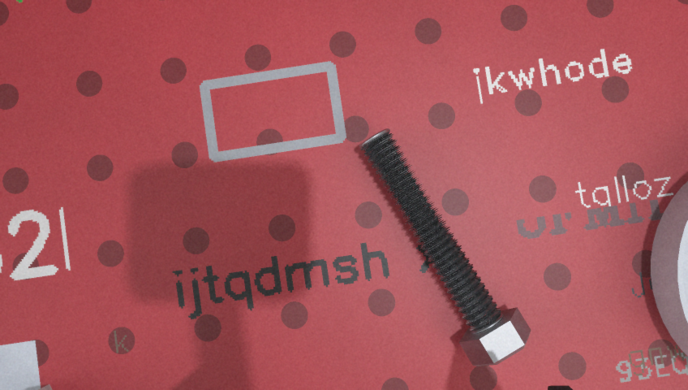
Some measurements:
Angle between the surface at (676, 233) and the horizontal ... 89 deg
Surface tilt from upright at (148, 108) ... 90 deg
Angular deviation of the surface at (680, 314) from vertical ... 0 deg
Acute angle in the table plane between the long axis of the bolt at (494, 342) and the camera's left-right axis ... 59 deg
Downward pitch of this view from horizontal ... 87 deg
